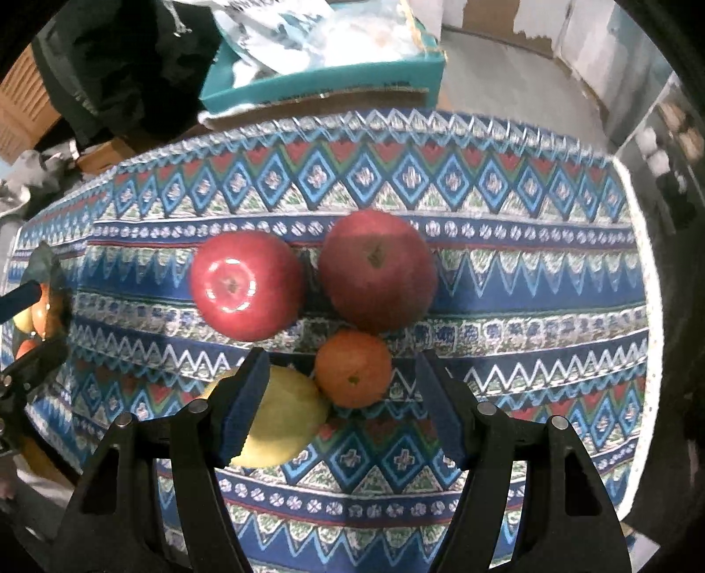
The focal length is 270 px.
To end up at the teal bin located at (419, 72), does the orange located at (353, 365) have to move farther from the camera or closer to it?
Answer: farther
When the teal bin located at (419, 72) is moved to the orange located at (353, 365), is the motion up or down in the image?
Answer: down
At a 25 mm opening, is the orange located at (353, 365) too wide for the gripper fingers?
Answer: yes
